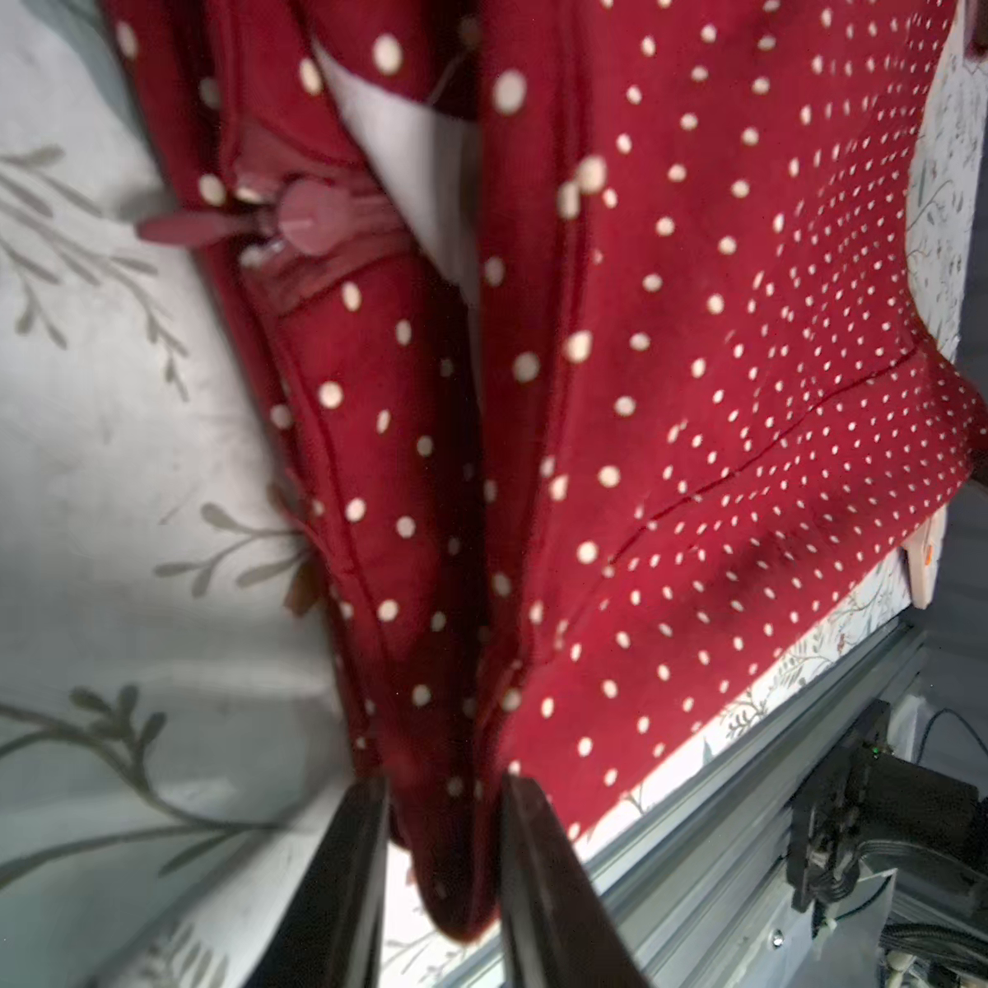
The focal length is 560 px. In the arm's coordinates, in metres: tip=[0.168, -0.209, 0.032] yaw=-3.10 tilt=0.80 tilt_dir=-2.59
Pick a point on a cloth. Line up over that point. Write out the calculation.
Cloth: pixel (729, 423)
Spot straight below the gripper: (421, 796)
Gap right in the picture: about 0.116 m
Gap up in the picture: about 0.062 m
Picture right, in the arm's axes = (cos(yaw), sin(yaw)) = (cos(-3.10), sin(-3.10)) = (-0.999, -0.042)
Picture up, in the arm's axes = (-sin(yaw), cos(yaw)) = (0.042, -0.999)
Move = gap right * picture right + gap up * picture up = 0.116 * (-0.999, -0.042) + 0.062 * (0.042, -0.999) = (-0.113, -0.067) m
Goal = tip + move = (0.168, -0.209) + (-0.113, -0.067) = (0.055, -0.276) m
Length of the move = sqrt((-0.113)^2 + (-0.067)^2) = 0.131 m
Lined up to begin with (within 0.02 m)? 0.131 >= 0.02, so no
